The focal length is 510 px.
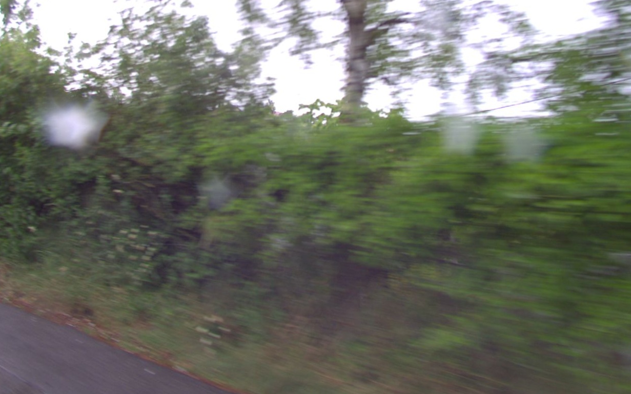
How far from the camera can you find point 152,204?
17.0 ft

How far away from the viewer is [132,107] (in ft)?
18.4

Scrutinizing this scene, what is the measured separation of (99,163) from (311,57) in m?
3.03

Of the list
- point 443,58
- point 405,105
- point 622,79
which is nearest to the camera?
point 622,79

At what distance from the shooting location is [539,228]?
9.58 ft

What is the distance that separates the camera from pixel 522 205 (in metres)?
2.93

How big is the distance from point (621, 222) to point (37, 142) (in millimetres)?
6361

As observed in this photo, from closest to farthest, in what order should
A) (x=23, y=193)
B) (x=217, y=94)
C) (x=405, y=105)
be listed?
1. (x=405, y=105)
2. (x=217, y=94)
3. (x=23, y=193)

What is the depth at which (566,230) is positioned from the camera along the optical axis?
2.79m

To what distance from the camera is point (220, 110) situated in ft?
15.6

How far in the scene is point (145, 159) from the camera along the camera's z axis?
5206 millimetres

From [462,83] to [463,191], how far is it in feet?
7.49

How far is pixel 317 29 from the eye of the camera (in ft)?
10.9

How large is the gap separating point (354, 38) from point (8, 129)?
371 centimetres

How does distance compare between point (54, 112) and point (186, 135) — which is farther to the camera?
point (54, 112)

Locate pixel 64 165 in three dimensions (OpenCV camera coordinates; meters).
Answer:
(-3.02, -0.36, 5.89)

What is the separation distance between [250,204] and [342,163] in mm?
861

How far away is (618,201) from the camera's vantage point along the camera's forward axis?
2.38 metres

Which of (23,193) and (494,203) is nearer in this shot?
(494,203)

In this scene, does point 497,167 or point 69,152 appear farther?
point 69,152

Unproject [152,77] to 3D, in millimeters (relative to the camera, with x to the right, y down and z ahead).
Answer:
(-1975, -1407, 5957)

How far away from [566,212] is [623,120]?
521 mm

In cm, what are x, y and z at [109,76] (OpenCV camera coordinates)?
(-263, -150, 624)
